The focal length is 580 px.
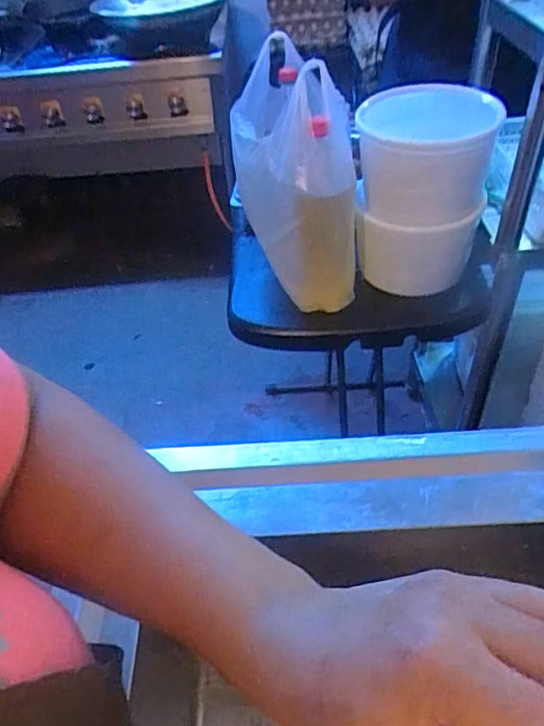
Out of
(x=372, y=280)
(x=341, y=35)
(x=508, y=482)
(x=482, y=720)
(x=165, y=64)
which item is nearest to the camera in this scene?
(x=482, y=720)

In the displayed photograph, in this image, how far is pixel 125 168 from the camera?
239.3 cm

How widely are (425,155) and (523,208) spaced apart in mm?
182

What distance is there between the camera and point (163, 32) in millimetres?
1813

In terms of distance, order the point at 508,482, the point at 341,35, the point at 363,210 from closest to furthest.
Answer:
the point at 508,482, the point at 363,210, the point at 341,35

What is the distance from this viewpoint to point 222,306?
1.888 m

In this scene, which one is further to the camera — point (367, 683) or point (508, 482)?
point (508, 482)

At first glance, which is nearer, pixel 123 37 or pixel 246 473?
pixel 246 473

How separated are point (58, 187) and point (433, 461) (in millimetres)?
2435

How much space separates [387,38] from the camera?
1576 millimetres

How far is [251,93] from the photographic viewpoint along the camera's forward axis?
0.813 m

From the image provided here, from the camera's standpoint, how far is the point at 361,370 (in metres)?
1.671

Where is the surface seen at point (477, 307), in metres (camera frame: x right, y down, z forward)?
(0.342, -0.092, 0.961)

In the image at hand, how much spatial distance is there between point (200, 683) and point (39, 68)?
5.665ft

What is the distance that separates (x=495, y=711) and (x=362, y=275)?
2.745 ft

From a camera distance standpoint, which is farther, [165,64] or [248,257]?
[165,64]

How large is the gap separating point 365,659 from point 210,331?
173.3 cm

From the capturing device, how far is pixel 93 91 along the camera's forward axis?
179.7cm

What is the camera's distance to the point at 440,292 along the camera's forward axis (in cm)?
95.2

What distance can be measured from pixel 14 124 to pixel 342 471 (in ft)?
6.358

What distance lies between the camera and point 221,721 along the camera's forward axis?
56.3 cm

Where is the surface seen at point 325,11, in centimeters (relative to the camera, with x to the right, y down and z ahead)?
(18.8, -123.7, 202.7)

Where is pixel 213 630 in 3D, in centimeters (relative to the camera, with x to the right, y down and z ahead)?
(-2.4, 11.1, 24.0)
